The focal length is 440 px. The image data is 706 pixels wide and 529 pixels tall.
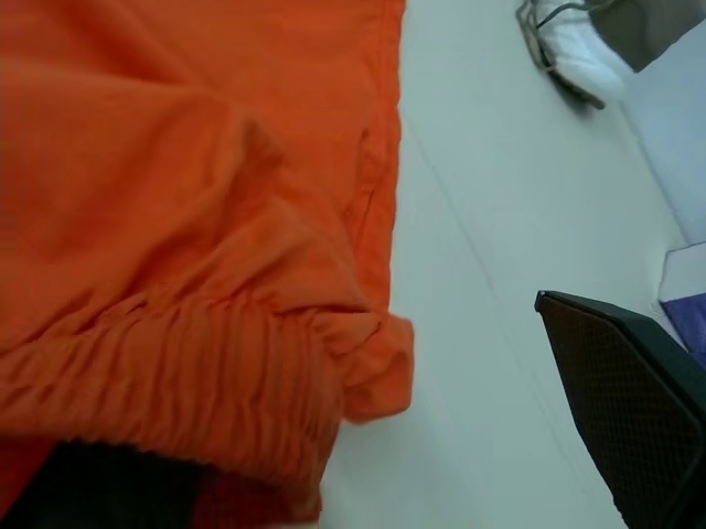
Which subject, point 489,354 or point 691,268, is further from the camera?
point 691,268

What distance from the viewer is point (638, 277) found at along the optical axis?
1.342ft

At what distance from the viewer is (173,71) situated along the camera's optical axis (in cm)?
15.0

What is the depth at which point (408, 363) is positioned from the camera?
0.144m

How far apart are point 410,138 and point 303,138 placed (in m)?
0.079

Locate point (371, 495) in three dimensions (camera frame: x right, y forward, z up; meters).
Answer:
(0.009, 0.153, -0.082)

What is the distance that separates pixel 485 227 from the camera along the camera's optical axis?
259 mm

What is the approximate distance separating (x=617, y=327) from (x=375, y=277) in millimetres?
113

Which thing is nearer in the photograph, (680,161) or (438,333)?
(438,333)

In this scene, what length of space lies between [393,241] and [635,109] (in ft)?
1.615

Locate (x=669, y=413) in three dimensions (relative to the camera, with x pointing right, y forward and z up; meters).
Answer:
(0.045, 0.061, -0.021)

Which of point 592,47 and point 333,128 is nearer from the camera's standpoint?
point 333,128

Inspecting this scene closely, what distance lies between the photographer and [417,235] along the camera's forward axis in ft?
0.710

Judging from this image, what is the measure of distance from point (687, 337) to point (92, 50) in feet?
1.755

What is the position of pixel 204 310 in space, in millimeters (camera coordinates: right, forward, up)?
(-26, 81, -9)

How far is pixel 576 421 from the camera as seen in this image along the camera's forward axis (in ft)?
0.285

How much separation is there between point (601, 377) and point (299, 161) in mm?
131

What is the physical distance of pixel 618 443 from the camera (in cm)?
7.2

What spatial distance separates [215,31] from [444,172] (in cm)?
13.7

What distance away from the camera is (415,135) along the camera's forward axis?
9.44 inches

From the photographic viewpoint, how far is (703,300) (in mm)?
409
